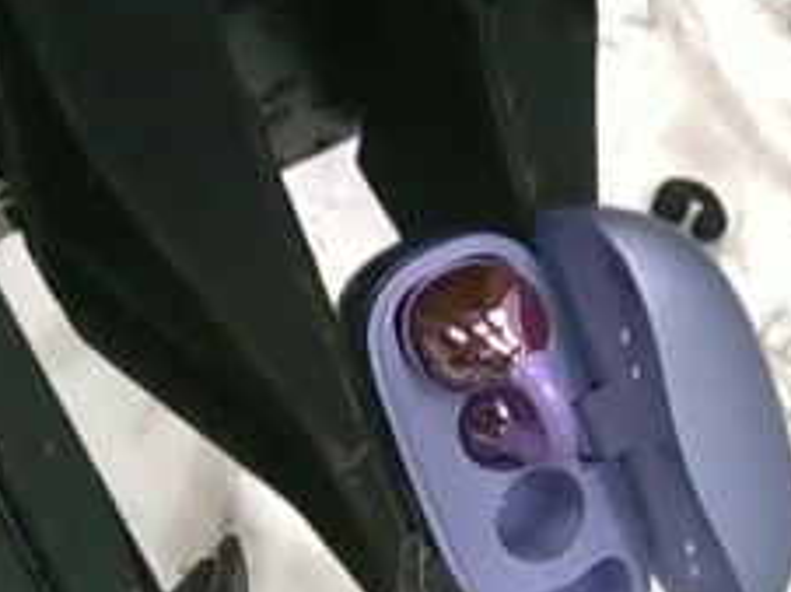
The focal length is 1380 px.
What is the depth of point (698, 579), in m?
0.18
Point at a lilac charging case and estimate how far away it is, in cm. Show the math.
Position in the image: (673, 495)
Endpoints: (415, 497), (770, 388)
Size in the image = √((770 − 415)² + (497 − 388)²) = 371 px
Actual size ≈ 4.6 cm
Depth = focal length × actual size / size in the image = 1380 × 4.6 / 371 = 17.1 cm
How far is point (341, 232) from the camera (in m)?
0.48
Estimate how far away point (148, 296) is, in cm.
19.1
